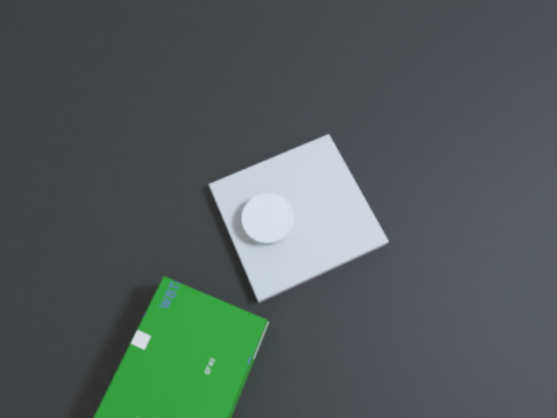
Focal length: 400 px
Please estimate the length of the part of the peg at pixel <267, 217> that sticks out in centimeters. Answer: 0.9 cm.
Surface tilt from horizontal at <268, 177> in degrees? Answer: 0°.
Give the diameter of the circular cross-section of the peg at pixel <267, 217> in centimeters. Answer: 3.4 cm.
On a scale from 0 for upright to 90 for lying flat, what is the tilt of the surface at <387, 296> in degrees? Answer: 90°.
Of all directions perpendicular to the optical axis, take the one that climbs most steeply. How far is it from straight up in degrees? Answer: 71°.
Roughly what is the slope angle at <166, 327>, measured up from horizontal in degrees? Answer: 0°.
